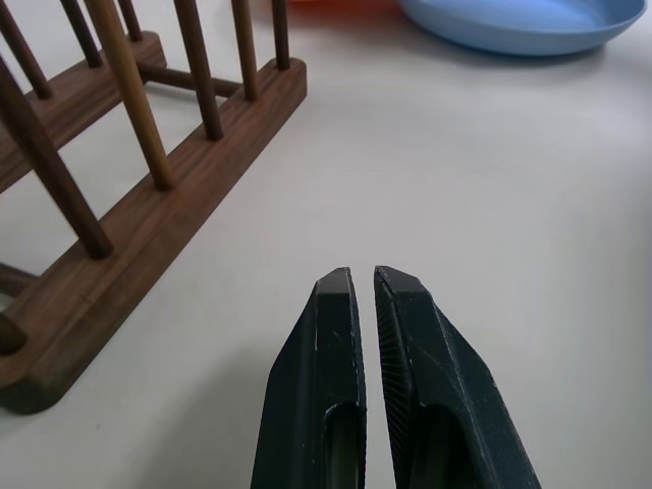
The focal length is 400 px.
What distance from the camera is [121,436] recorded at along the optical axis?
0.403 feet

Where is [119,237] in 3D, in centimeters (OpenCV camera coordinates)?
(-7.6, -0.3, 14.8)

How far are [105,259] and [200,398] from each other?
0.195ft

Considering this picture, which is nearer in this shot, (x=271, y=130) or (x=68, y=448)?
(x=68, y=448)

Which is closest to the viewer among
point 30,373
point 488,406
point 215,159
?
point 488,406

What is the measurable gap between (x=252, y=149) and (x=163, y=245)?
0.236 feet

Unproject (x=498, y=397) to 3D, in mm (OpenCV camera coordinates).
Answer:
(27, 24, 62)

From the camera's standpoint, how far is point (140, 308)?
153 mm

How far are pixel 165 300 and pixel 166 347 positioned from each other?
2.1 centimetres

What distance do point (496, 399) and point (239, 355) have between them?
0.098m

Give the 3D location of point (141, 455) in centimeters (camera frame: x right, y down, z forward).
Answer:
(-5.5, 6.3, 11.9)

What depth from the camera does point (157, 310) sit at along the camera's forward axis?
6.00 inches

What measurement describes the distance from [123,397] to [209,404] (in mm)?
29

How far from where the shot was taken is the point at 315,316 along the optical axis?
0.074 m

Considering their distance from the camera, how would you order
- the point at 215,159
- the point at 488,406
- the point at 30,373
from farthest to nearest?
1. the point at 215,159
2. the point at 30,373
3. the point at 488,406

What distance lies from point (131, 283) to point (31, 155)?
54mm

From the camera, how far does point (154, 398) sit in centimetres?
13.0

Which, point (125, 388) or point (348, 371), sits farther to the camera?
point (125, 388)

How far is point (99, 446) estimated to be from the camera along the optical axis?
12.1 cm

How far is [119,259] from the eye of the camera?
0.142 m

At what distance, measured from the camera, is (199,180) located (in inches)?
6.76

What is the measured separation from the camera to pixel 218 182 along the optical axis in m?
0.184

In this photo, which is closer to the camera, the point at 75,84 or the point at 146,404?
the point at 146,404
